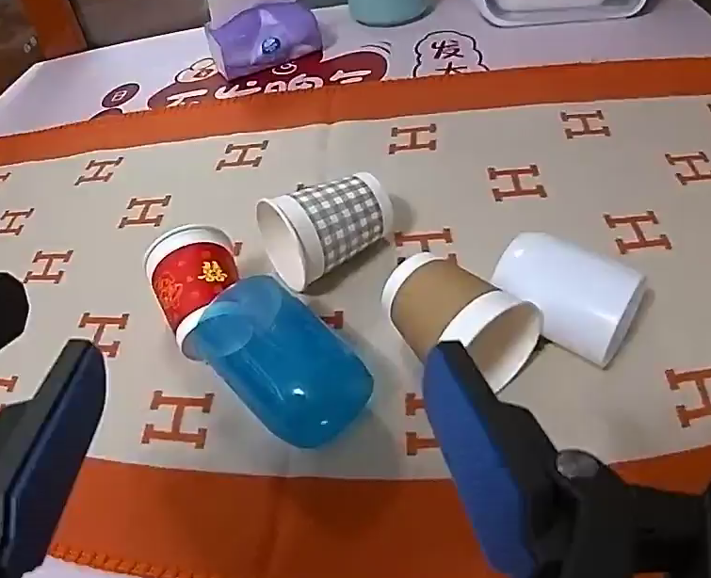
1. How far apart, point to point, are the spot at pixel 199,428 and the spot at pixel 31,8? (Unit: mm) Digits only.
855
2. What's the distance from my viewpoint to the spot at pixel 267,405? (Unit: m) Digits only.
0.324
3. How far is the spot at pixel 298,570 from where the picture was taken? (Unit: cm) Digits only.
29.3
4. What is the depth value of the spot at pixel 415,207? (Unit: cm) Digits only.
47.4
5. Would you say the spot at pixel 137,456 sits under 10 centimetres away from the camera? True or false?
False
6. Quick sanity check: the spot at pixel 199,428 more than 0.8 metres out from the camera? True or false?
False
